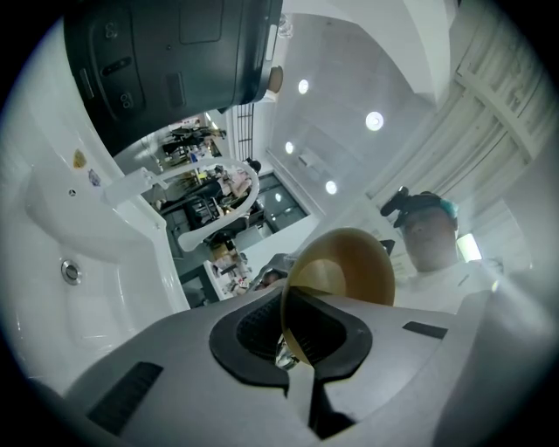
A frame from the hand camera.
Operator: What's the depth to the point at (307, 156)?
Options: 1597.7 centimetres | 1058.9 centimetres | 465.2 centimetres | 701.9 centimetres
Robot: 465.2 centimetres
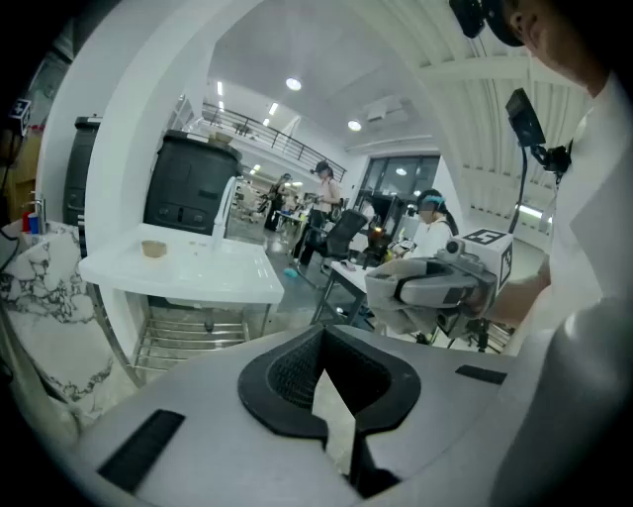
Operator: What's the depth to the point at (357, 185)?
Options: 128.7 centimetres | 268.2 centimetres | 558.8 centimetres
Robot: 558.8 centimetres
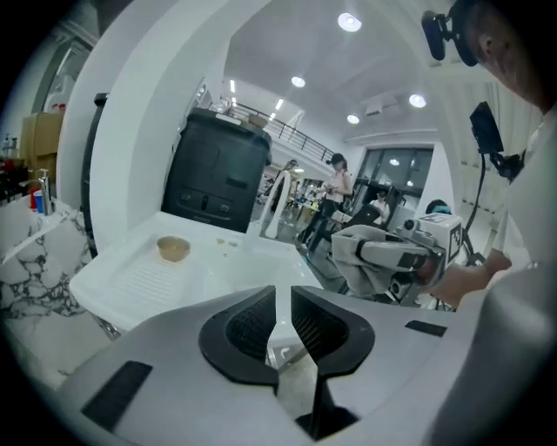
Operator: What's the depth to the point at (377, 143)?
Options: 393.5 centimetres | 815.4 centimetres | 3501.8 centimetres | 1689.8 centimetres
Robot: 393.5 centimetres
